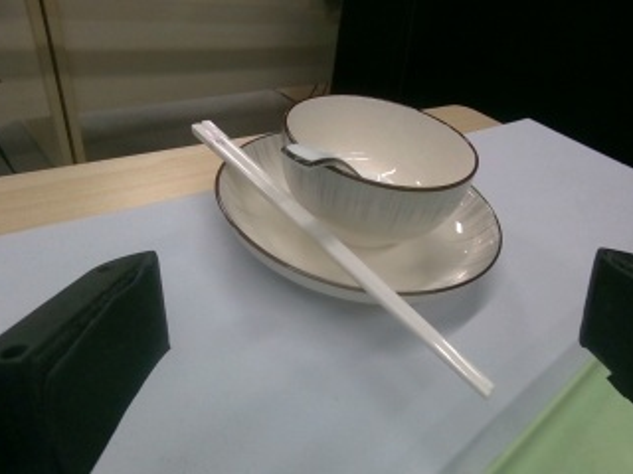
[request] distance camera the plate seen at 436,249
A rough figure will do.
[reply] 11 inches
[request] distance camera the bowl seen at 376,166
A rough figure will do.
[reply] 11 inches
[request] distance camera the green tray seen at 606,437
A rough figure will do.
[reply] 8 inches
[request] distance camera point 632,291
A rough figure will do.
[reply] 3 inches
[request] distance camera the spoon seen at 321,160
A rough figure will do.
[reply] 7 inches
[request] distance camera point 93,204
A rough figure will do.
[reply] 12 inches
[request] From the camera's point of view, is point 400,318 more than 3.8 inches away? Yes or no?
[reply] yes
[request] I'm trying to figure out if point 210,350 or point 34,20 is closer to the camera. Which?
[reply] point 210,350
